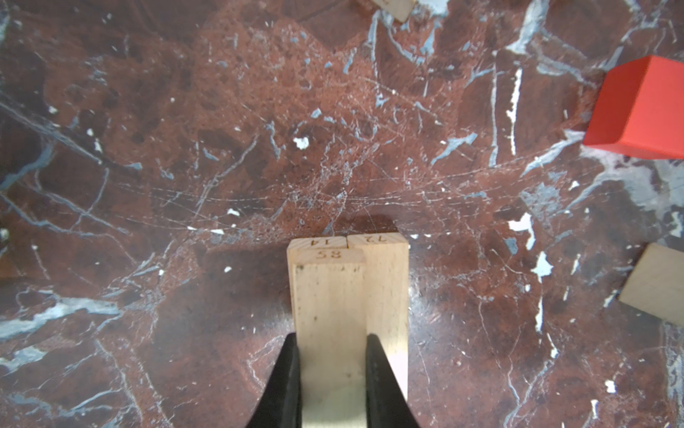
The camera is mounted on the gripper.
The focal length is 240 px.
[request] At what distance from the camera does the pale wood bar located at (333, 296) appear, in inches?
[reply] 3.2 in, roughly.
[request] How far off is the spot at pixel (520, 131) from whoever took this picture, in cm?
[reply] Around 10.5 cm.
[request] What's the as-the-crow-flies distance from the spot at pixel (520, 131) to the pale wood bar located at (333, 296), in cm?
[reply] Looks like 10.4 cm.
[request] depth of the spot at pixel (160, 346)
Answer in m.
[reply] Looks like 0.119 m.
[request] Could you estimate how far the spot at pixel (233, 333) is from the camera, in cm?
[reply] Estimated at 11.9 cm.
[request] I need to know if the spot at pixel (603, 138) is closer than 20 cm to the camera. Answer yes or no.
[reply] Yes.
